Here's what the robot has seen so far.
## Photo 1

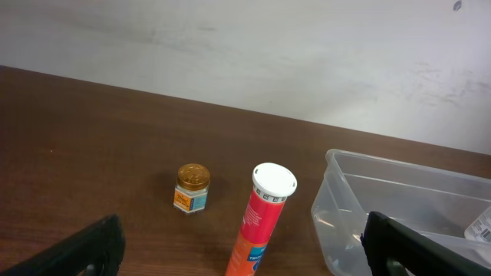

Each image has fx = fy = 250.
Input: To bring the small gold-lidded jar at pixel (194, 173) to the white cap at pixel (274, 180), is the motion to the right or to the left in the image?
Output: right
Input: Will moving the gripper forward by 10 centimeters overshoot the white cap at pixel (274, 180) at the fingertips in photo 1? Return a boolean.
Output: true
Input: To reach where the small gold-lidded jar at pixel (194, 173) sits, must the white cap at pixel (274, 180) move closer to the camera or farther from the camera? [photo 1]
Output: farther
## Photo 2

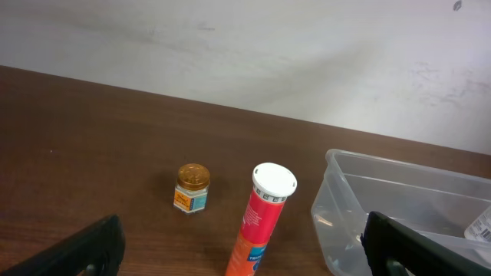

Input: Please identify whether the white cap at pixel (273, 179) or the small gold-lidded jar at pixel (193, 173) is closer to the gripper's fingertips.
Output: the white cap
